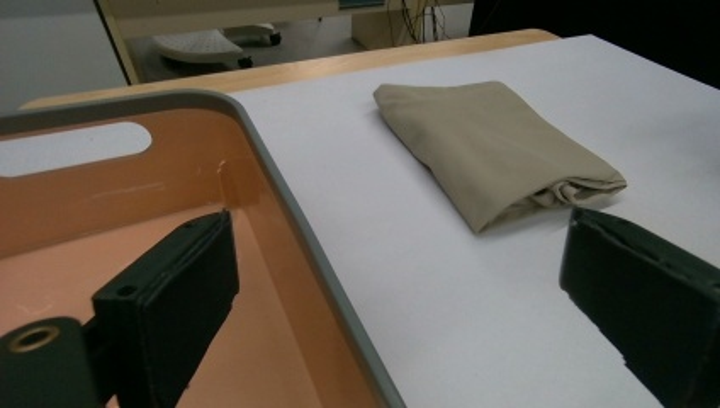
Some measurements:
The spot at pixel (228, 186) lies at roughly 9.9 inches from the camera.
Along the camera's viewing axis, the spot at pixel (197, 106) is 8.7 inches out.
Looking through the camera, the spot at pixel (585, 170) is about 11.2 inches away.
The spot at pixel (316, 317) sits 6.1 inches from the camera.
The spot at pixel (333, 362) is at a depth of 5.8 inches.
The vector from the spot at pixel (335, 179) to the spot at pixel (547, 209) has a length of 6.8 inches.
